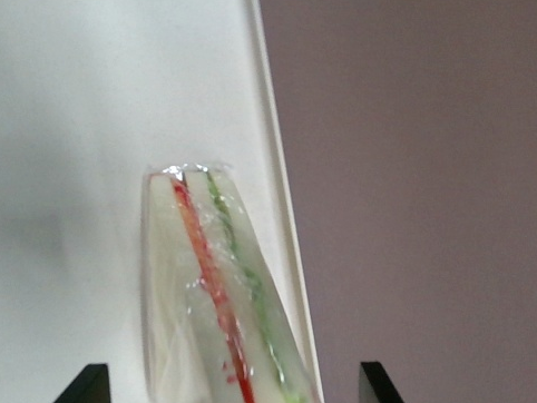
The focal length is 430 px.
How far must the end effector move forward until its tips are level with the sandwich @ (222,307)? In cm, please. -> 7.0 cm
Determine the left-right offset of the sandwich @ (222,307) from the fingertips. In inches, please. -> left 0.5 in
